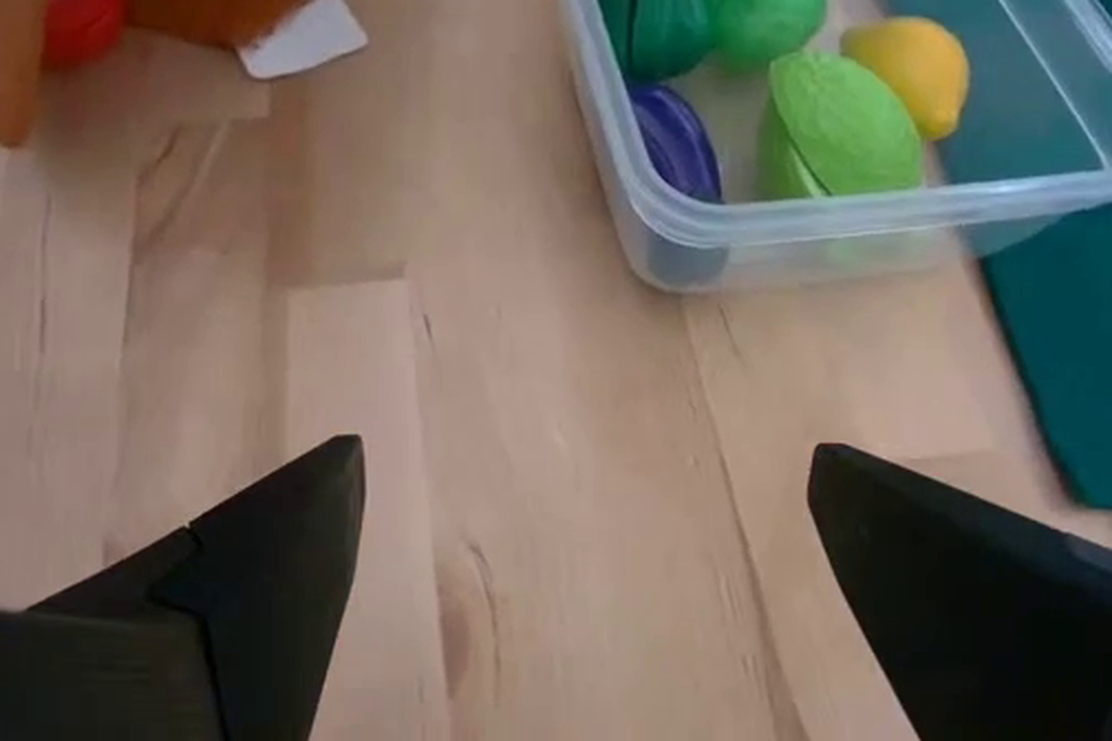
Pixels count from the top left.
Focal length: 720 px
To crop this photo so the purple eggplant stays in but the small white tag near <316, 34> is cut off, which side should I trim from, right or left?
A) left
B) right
A
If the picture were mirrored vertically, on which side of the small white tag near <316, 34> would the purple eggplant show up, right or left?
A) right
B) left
A
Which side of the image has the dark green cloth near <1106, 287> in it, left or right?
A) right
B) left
A
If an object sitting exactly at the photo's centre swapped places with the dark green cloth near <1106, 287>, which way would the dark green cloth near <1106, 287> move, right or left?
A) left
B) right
A
